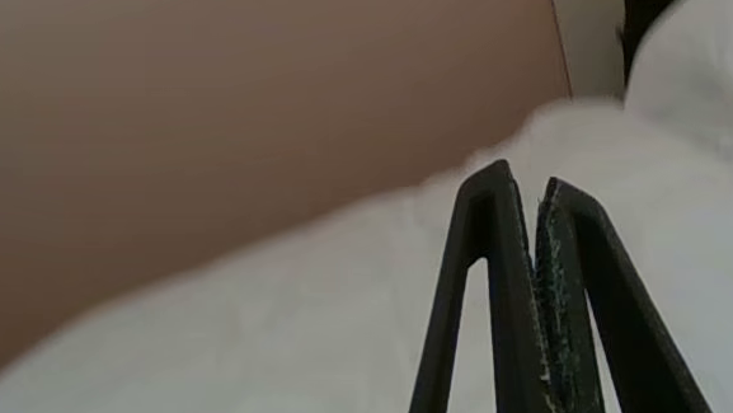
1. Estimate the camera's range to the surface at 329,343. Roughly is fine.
The camera is 113 centimetres from the surface at 329,343.
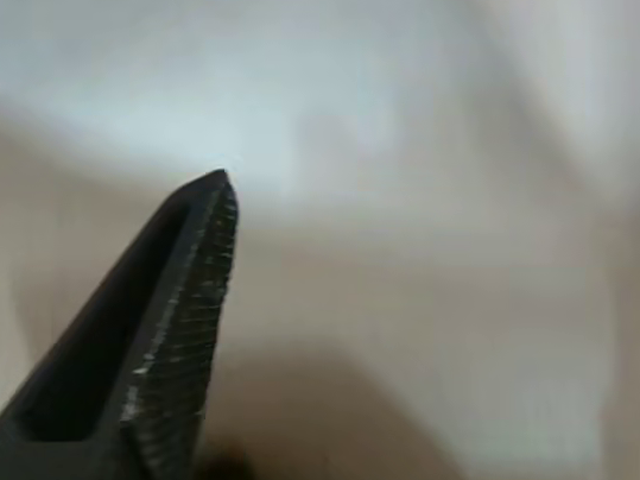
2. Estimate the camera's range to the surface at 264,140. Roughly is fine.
The camera is 69 centimetres from the surface at 264,140.
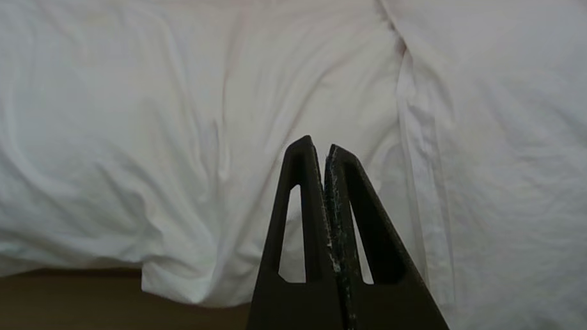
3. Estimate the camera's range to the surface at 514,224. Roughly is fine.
The camera is 48 centimetres from the surface at 514,224.
